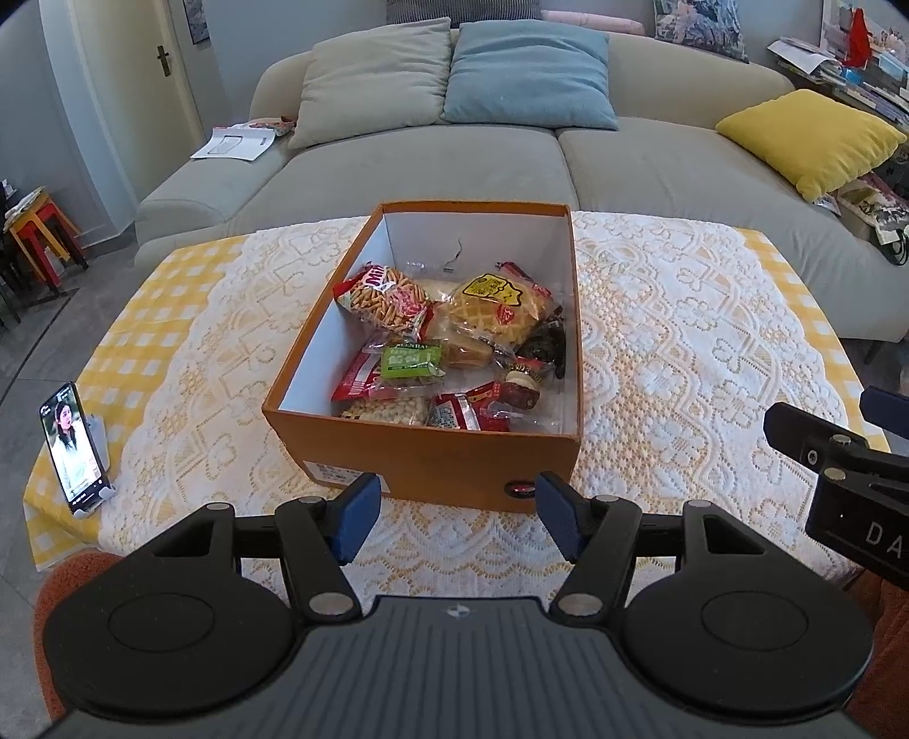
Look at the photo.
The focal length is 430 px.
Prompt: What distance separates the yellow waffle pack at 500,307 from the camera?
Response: 38.3 cm

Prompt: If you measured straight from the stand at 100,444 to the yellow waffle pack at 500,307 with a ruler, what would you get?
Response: 50.6 cm

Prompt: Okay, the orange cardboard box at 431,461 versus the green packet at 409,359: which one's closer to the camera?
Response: the orange cardboard box

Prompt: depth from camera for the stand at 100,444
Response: 38.7 cm

